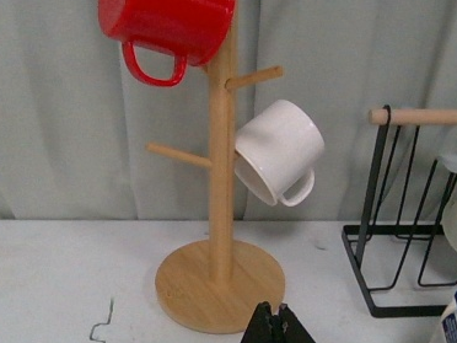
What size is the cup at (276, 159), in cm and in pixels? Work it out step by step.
Actual span ≈ 8.4 cm
Edges: (248, 188), (312, 123)
Span in pixels = √((312 − 248)² + (188 − 123)²) = 91 px
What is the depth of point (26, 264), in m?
0.511
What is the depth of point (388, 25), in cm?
43.9
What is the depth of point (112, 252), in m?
0.528
